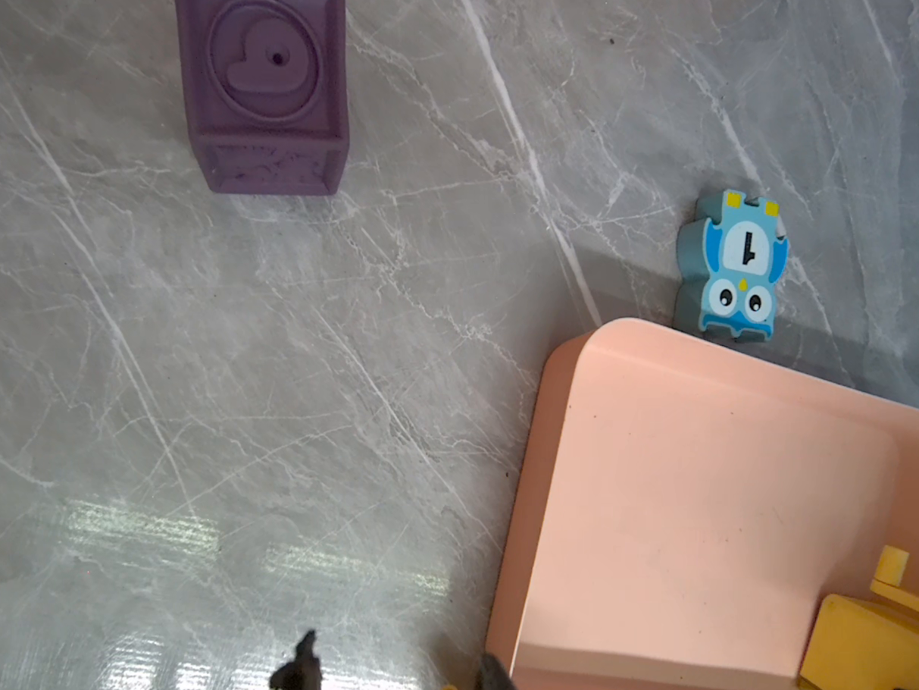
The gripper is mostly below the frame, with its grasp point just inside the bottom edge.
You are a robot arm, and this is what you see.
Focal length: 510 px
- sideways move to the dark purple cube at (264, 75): 5 cm left
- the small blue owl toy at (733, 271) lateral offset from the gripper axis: 17 cm right
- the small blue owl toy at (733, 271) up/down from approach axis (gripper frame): 2 cm up
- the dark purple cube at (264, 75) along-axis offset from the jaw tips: 14 cm
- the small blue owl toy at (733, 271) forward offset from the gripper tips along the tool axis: 20 cm
